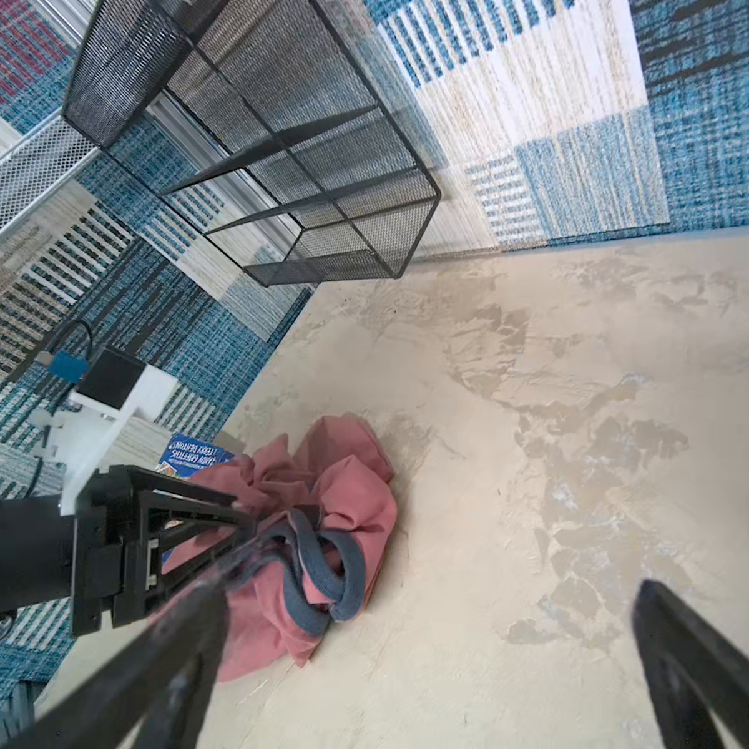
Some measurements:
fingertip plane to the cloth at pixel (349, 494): 9 inches.
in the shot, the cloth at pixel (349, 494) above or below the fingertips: Above.
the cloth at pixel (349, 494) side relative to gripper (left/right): Left.
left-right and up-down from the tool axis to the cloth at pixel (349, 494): Left by 3 inches, then down by 6 inches.
